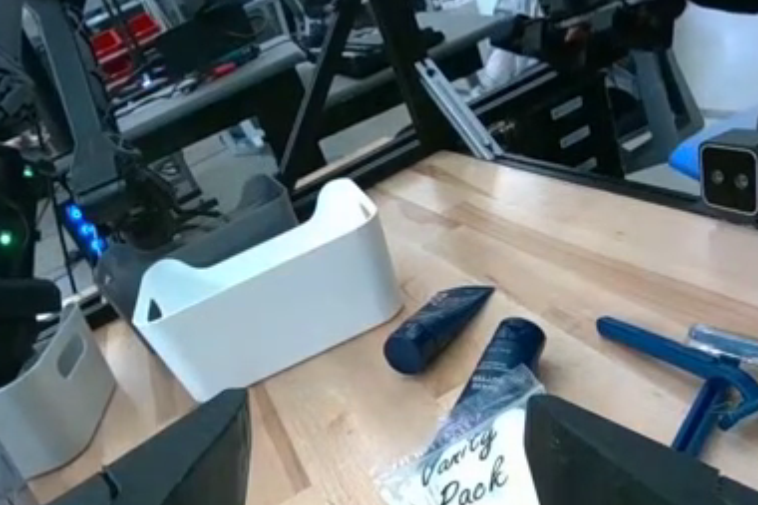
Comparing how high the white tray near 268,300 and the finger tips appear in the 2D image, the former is higher.
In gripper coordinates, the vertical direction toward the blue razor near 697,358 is down.
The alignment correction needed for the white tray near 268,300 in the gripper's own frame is 5.2 cm left and 8.7 cm down.
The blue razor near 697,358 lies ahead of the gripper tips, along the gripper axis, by 17.2 cm.
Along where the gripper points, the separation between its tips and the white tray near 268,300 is 30.6 cm.
